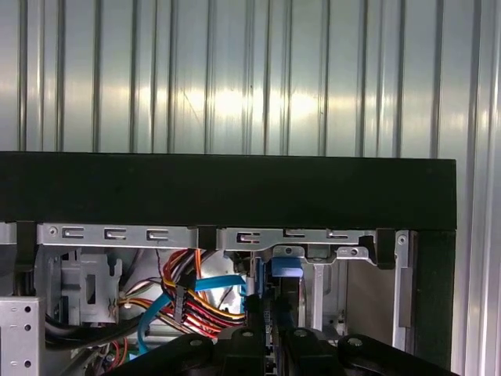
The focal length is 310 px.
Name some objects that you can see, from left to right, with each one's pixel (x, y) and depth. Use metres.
silver metal bracket: [8, 231], 0.161 m
silver metal bracket: [22, 319], 0.168 m
black cable: [23, 280], 0.184 m
black cable: [52, 326], 0.204 m
silver metal bracket: [78, 235], 0.160 m
silver metal bracket: [88, 284], 0.272 m
black cable: [95, 336], 0.243 m
blue flat cable: [203, 285], 0.219 m
silver metal bracket: [228, 239], 0.161 m
silver metal bracket: [318, 285], 0.175 m
silver metal bracket: [352, 252], 0.171 m
silver metal bracket: [404, 269], 0.162 m

